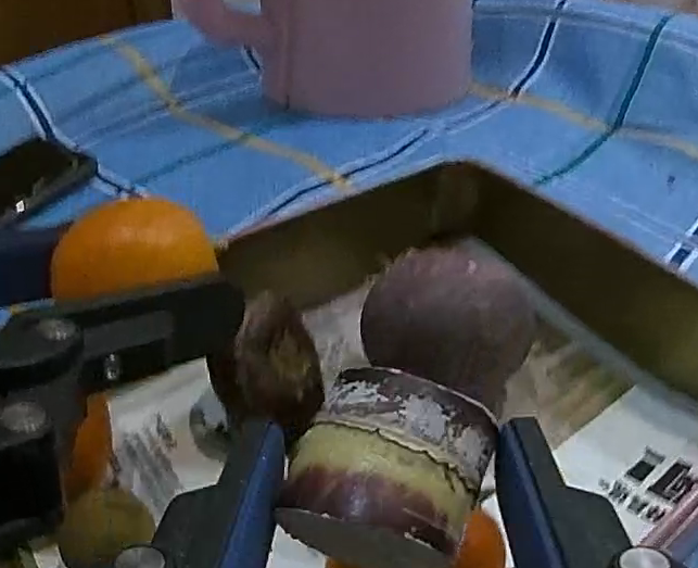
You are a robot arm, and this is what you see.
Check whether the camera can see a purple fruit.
yes
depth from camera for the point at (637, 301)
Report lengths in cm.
19.9 cm
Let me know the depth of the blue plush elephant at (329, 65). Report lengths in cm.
This image doesn't seem to have a blue plush elephant in it.
